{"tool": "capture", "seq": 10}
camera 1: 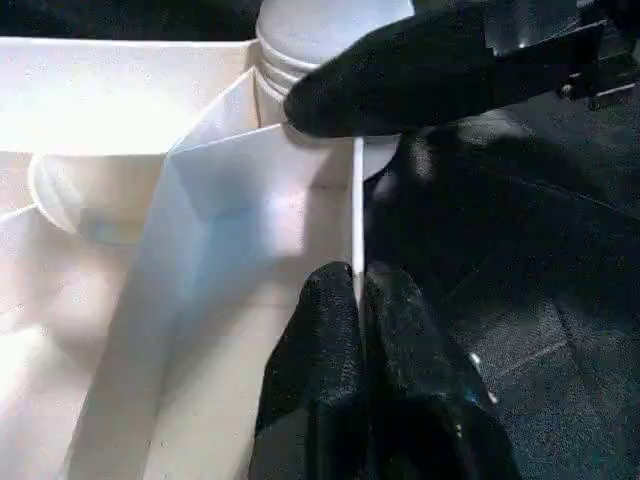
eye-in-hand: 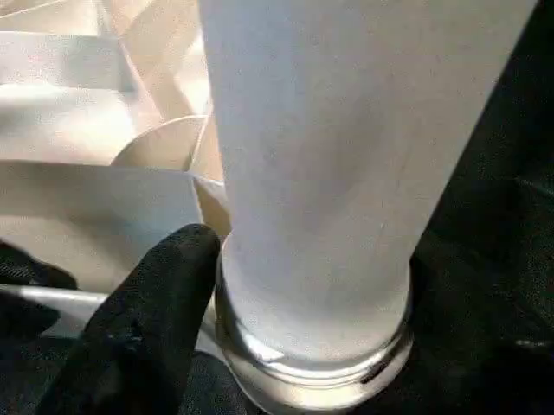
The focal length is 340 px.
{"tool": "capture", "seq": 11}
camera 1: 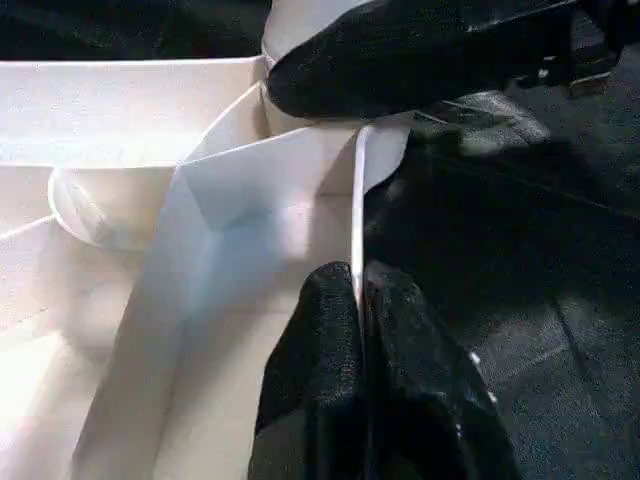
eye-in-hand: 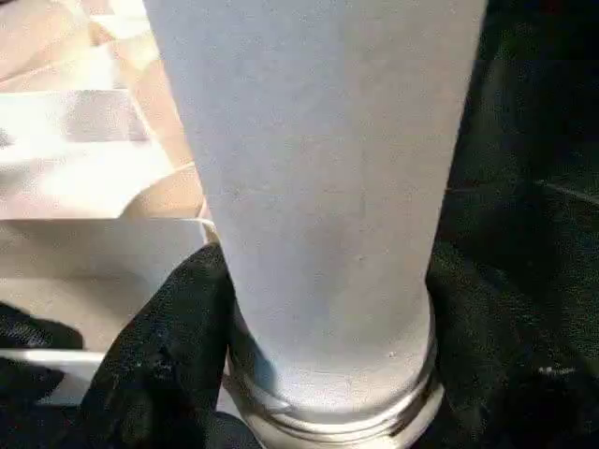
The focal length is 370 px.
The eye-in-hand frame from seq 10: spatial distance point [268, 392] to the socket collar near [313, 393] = 0.012 meters
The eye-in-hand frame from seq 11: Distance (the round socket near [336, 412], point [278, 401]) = 0.014 meters
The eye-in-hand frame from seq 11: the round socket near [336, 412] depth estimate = 0.082 meters
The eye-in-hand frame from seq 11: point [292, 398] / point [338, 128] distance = 0.065 meters
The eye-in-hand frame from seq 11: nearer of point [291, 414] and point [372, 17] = point [372, 17]
